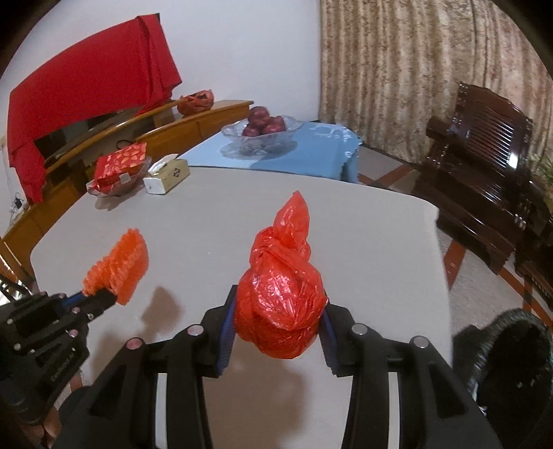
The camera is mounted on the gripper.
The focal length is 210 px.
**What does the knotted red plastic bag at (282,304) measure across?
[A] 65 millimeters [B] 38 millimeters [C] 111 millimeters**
B

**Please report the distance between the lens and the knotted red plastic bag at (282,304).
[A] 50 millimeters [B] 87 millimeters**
B

